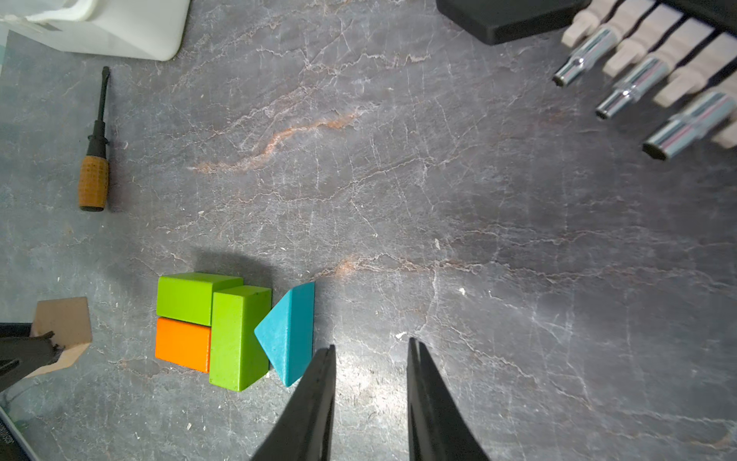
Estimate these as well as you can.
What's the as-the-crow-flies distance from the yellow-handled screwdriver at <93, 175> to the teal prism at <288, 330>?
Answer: around 11.5 inches
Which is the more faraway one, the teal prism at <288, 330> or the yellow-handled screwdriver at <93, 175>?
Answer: the yellow-handled screwdriver
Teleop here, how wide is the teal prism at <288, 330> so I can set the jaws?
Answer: around 1.6 inches
